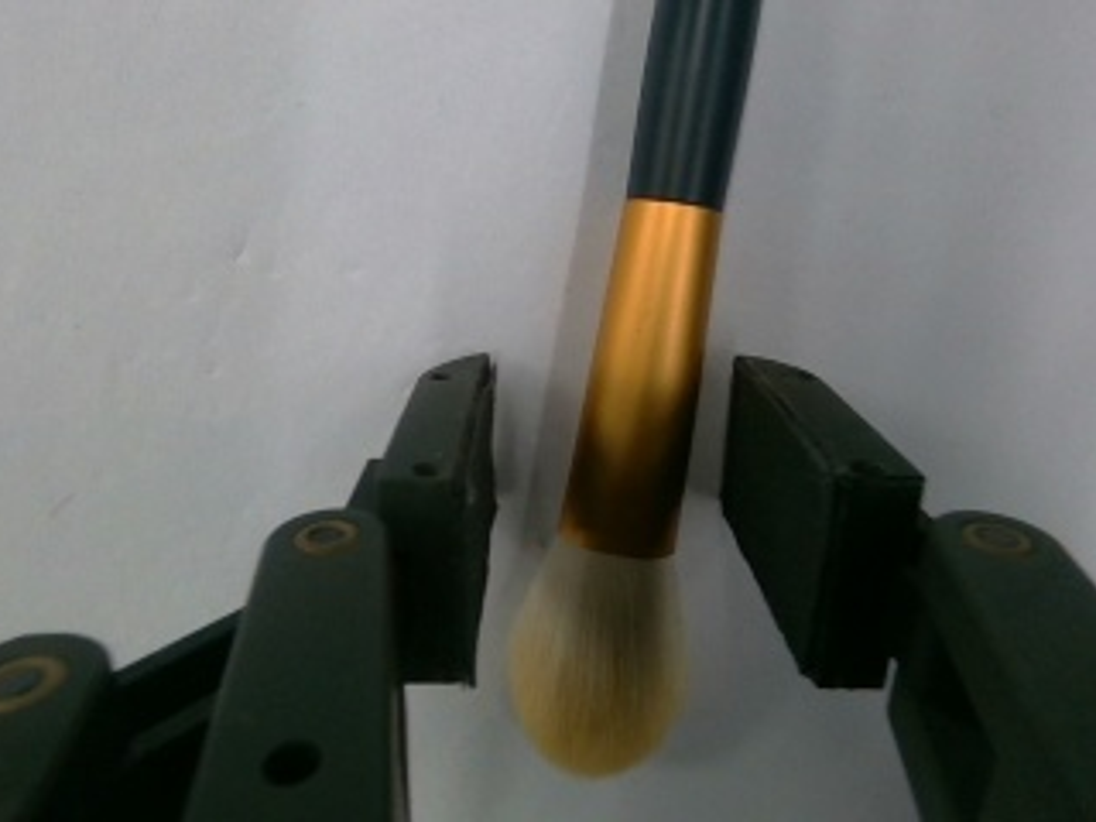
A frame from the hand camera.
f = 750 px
Estimate the real-world distance between the gold ferrule at 635,426 and the makeup brush at 594,662. In centimetres, please. Return JSON.
=> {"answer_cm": 3.4}
gripper aperture needed for the gold ferrule (centimetres)? Return JSON.
=> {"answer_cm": 1.5}
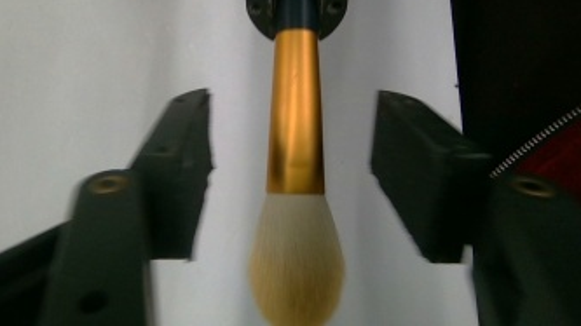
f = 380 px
Estimate the real-world distance between the makeup brush at 297,264 and the gold ferrule at 293,154. In centimetres, please. Return JSON.
=> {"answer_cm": 2.8}
